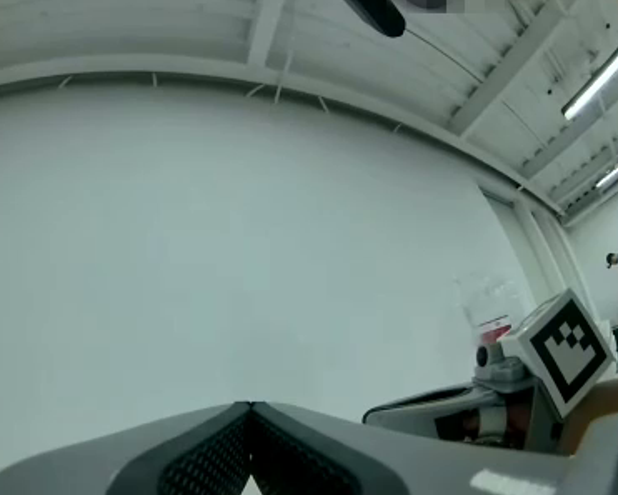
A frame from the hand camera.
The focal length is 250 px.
Q: Judging from the image, how far is the point at (352, 79) from the point at (215, 112)?
Options: 59.0 centimeters | 99.7 centimeters
A: 99.7 centimeters
Q: Looking at this photo, would you say the point at (352, 79) is nearer to the camera than the point at (215, 112)?
Options: Yes | No
A: No
Q: Give the depth of the point at (49, 392) relative to the camera.
Options: 8.3 centimeters | 34.3 centimeters | 13.3 centimeters | 21.4 centimeters
A: 34.3 centimeters
Q: Is the separation between the point at (192, 260) and the camera under 46 centimeters?
Options: Yes | No
A: No
